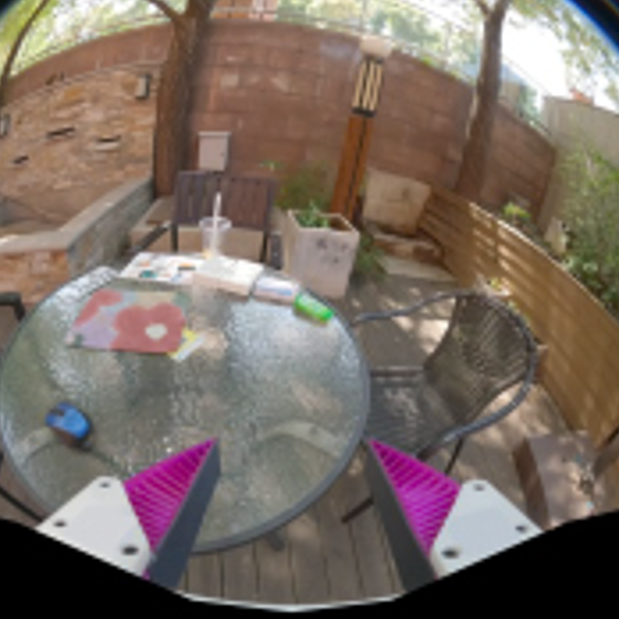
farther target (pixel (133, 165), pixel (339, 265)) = Pixel (133, 165)
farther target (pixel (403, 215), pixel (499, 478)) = Pixel (403, 215)
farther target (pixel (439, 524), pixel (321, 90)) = Pixel (321, 90)
